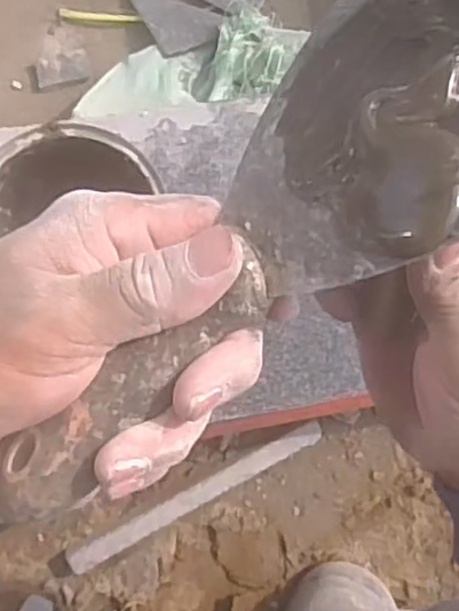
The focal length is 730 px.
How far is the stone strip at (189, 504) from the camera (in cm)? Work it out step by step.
Opposite edges: (69, 567), (319, 425)
Real span ≈ 23.4 cm
Span in pixels = √((319 − 69)² + (567 − 425)²) = 288 px
Distance from the camera = focal length × real span / span in pixels = 730 × 23.4 / 288 = 59.3 cm
